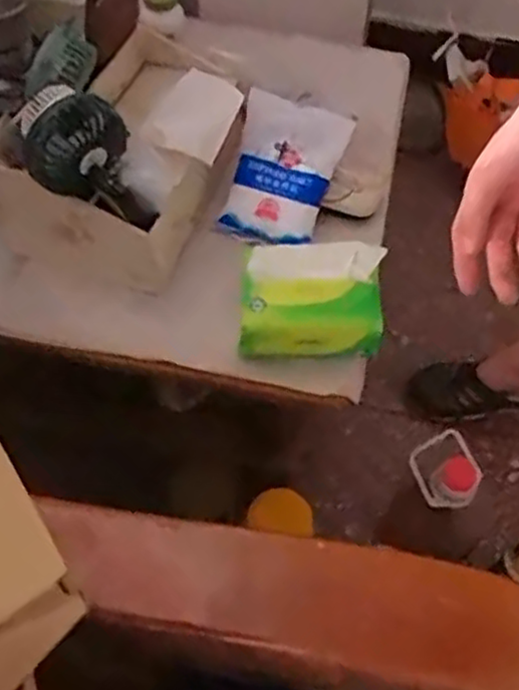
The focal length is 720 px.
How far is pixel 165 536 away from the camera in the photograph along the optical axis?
556 mm

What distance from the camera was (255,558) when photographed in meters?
0.55

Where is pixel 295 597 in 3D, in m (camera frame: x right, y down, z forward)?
(0.027, 0.182, 0.532)

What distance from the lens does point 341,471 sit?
1.14 meters

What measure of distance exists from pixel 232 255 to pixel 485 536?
632mm

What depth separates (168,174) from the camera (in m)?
0.71

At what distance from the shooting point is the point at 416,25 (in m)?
1.46

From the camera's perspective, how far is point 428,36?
1497mm

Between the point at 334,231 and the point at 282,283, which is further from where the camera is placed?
the point at 334,231

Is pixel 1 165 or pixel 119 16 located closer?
pixel 1 165

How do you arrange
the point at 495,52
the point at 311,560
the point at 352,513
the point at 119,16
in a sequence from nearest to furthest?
the point at 311,560 → the point at 119,16 → the point at 352,513 → the point at 495,52

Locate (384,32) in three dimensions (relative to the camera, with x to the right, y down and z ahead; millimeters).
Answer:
(257, -642, 1425)

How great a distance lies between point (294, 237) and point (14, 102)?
337 millimetres

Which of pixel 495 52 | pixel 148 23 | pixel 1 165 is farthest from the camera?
pixel 495 52

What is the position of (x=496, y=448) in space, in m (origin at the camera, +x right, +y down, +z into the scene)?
(0.388, 0.169, 1.161)

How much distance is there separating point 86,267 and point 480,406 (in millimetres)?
734

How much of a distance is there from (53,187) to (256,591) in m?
0.38

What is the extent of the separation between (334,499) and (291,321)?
0.53 metres

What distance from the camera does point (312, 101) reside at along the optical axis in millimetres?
835

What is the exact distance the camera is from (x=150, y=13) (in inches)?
34.72

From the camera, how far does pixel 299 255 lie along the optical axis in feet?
2.29

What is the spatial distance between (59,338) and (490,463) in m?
0.75

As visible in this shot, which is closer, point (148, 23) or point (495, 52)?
point (148, 23)
